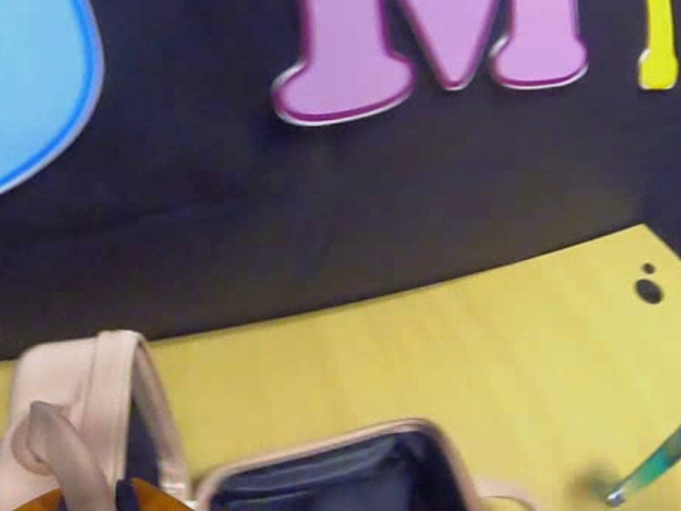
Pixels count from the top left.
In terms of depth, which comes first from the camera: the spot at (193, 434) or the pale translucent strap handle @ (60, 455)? pale translucent strap handle @ (60, 455)
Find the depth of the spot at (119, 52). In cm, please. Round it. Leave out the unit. 28
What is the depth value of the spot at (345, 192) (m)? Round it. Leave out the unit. 0.47
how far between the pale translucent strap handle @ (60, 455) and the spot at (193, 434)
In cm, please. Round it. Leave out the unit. 42
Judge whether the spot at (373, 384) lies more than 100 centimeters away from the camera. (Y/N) N
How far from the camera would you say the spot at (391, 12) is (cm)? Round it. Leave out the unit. 36
